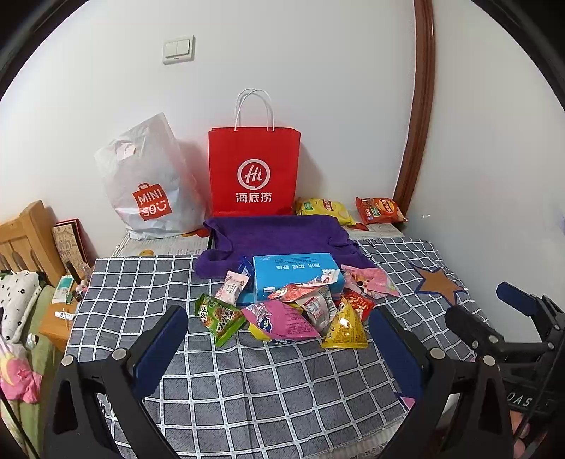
Of the surface at (x=294, y=365) and the surface at (x=171, y=123), the one sitting further away is the surface at (x=171, y=123).
Of the surface at (x=360, y=106) and the surface at (x=425, y=270), the one sitting further away is the surface at (x=360, y=106).
Of the surface at (x=221, y=238) and the surface at (x=371, y=347), the one sitting further away is the surface at (x=221, y=238).
